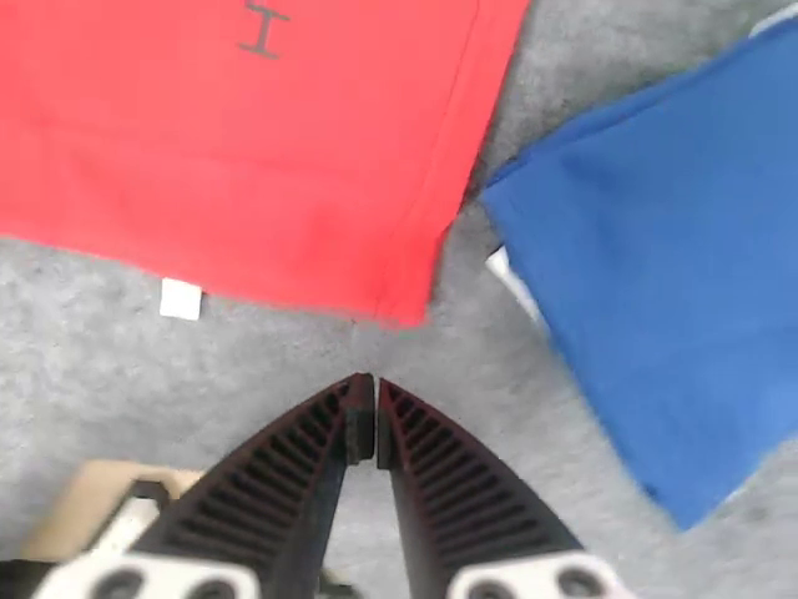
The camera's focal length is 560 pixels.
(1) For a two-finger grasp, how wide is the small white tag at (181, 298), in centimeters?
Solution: Around 1.5 cm, I'd say.
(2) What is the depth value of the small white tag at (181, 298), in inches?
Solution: Estimated at 9.1 in.
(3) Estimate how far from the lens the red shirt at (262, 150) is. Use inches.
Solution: The red shirt at (262, 150) sits about 8.5 in away.
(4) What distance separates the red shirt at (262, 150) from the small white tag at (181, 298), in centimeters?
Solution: My estimate is 7.0 cm.
